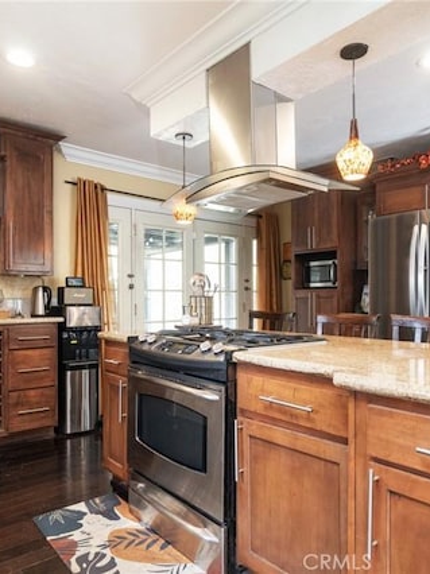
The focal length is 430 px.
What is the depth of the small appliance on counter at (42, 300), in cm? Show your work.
Opposite edges: (41, 284), (41, 316)
True span ≈ 28.0 cm
Span in the image = 316 - 284 = 32 px
Distance from the camera = focal length * true span / span in the image = 430 * 28.0 / 32 = 376.2 cm
